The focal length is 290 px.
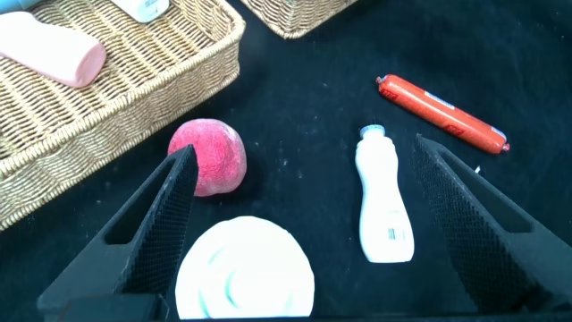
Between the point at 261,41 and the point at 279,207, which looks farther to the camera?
the point at 261,41

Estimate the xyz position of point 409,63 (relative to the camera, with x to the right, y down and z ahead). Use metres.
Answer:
(0.177, -0.133, 0.394)

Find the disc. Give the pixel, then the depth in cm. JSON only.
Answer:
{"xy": [243, 274], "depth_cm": 23.4}

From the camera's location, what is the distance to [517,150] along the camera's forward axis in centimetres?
36.2

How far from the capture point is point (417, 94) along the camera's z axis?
1.117 ft

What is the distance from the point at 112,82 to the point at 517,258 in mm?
344

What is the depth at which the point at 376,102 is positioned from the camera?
355mm

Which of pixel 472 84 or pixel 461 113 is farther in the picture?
pixel 472 84

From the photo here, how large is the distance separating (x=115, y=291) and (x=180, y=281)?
0.549 ft

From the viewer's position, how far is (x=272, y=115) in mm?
321

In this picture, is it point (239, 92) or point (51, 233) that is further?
point (239, 92)

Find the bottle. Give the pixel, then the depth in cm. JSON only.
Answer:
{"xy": [382, 206], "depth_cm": 26.5}

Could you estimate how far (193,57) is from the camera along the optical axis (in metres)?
0.254

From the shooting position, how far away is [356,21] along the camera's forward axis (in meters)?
0.412

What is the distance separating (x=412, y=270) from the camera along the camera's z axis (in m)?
0.277

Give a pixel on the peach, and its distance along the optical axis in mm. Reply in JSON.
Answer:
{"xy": [210, 156], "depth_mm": 223}

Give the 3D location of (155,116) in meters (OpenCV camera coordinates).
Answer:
(-0.120, -0.041, 0.276)

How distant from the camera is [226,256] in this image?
0.753ft

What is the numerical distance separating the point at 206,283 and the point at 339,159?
7.07 inches

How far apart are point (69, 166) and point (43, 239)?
2.53 inches
